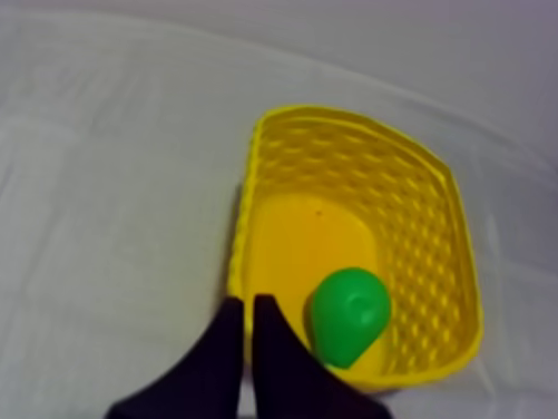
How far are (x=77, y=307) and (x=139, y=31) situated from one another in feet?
1.177

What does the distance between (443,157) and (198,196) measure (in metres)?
0.328

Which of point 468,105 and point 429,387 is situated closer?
point 429,387

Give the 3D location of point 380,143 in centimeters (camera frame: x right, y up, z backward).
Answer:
(8.7, 5.7, -36.1)

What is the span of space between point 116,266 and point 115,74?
0.233 meters

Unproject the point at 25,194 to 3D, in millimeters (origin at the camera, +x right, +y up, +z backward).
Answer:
(-215, 13, -321)

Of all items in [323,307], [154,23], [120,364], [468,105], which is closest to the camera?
[120,364]

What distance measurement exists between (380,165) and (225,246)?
15.3 cm

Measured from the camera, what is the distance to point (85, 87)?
41.0 centimetres

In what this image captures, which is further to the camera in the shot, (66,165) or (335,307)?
(66,165)

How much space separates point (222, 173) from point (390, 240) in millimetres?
169

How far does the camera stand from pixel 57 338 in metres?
0.268

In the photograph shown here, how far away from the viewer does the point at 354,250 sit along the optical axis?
1.295ft

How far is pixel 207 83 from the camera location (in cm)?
46.9

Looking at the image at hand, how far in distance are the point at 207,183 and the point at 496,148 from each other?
44.9 centimetres

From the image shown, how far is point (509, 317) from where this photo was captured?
0.415 meters

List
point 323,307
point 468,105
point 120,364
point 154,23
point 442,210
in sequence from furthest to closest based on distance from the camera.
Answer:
point 468,105 → point 154,23 → point 442,210 → point 323,307 → point 120,364

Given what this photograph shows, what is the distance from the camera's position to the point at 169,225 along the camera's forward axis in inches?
13.86

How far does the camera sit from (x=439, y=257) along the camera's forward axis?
33.6 cm

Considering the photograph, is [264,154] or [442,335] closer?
[442,335]

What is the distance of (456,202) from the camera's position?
334 mm

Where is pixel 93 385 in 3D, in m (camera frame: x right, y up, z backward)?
(-0.126, -0.120, -0.258)

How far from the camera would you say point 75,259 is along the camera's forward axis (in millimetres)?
307
